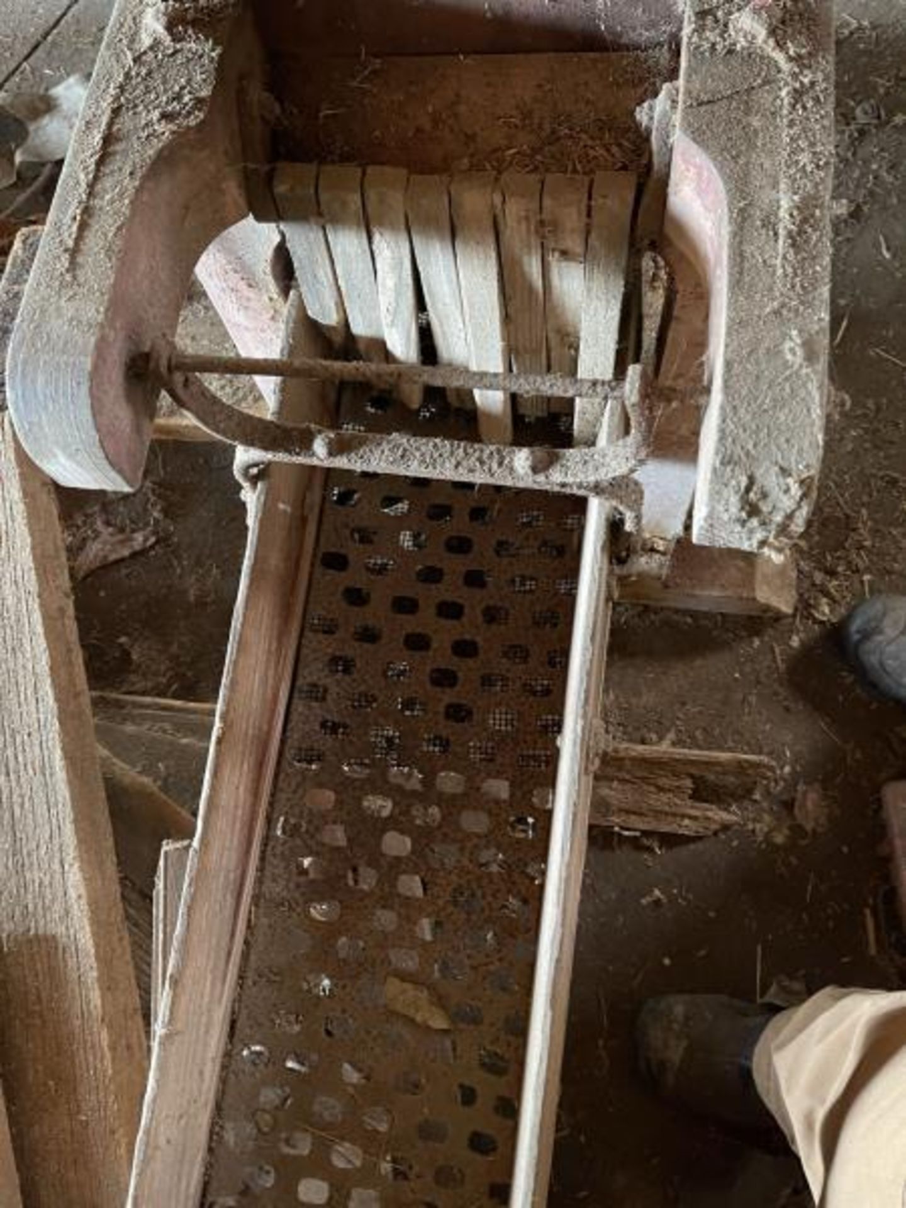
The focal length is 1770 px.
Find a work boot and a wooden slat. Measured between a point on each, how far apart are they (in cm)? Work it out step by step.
Work boot: at (704, 1055), depth ≈ 136.2 cm
Wooden slat: at (602, 290), depth ≈ 107.6 cm
Gap across the image ≈ 54.9 cm
Depth gap = 136.2 − 107.6 = 28.6 cm
Total distance = √(gap across the image² + depth gap²) = √(54.9² + 28.6²) = 61.9 cm
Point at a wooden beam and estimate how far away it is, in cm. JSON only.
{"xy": [714, 582], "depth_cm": 145.3}
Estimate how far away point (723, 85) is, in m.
0.97
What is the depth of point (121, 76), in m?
1.01
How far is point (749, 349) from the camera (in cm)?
94.7
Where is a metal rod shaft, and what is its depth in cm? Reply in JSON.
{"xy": [392, 375], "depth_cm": 101.5}
